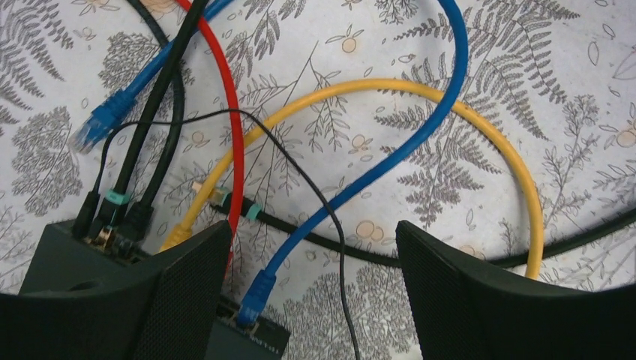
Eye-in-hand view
- Should you shift left or right to be lined up with the black switch at (x=64, y=259)?
- left
- left or right to line up w/ the blue plug at (x=251, y=296)?
- left
- What distance is the black switch at (x=64, y=259) from the camera at in centimeters? A rough figure will do. Don't use digits.
- nineteen centimetres
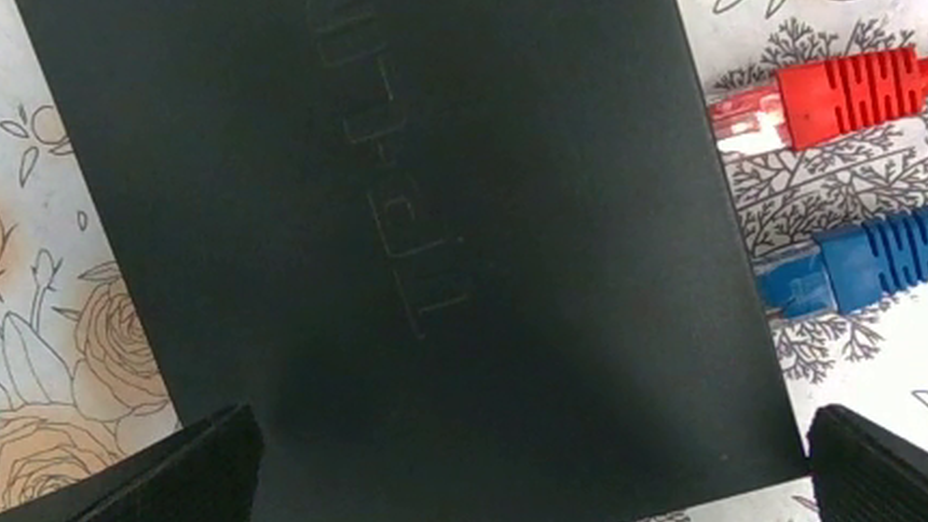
- Should you shift left or right to be lined up with the red plug at (x=840, y=95)?
- right
- left or right to line up w/ the blue plug at (x=883, y=251)?
- right
- What distance is the red plug at (x=840, y=95) from the camera at in centimeters? A rough figure will do. Don't use digits.
- fifteen centimetres
